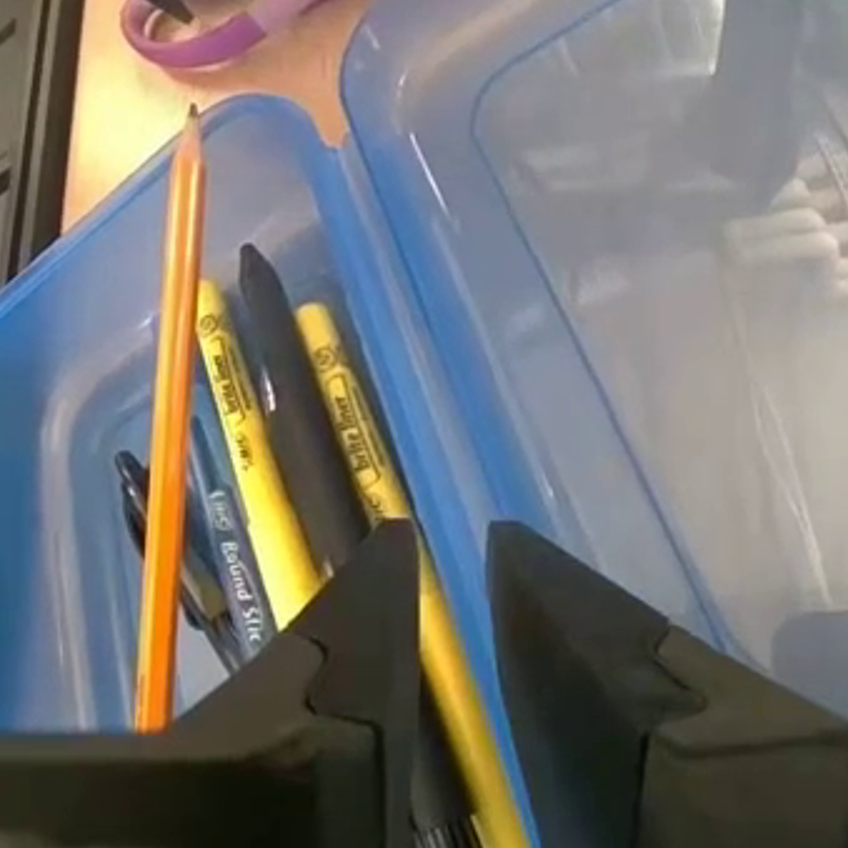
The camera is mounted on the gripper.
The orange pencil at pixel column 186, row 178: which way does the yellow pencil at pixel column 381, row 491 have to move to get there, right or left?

left

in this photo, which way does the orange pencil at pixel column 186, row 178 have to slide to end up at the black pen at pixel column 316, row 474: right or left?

right

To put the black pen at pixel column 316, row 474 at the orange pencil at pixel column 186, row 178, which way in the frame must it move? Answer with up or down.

up

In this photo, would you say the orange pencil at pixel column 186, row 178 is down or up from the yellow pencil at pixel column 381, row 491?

up

